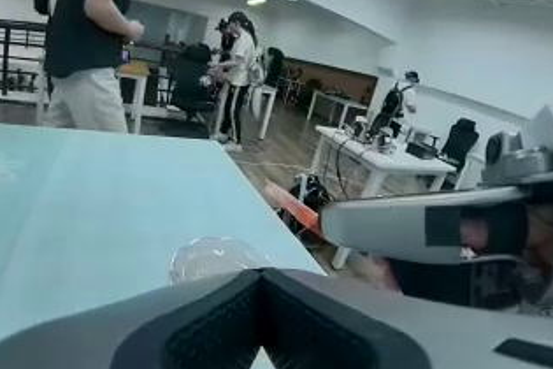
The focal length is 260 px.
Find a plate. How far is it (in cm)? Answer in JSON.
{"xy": [215, 259], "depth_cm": 39.2}
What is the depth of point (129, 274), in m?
0.331
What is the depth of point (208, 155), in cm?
78.8
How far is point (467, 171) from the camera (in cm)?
309.0
